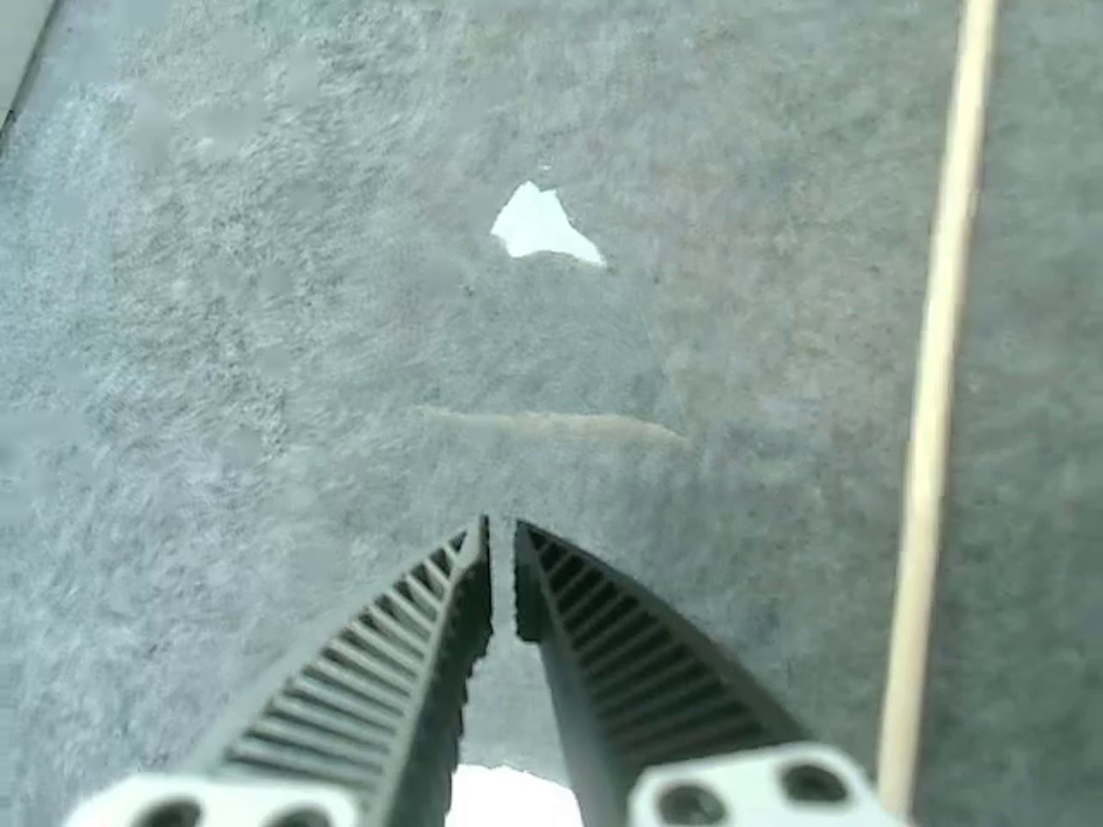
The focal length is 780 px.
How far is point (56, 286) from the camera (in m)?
0.23
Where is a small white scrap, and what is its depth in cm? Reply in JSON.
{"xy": [547, 226], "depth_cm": 19.3}
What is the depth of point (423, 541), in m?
0.18
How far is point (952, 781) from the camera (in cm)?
14.1
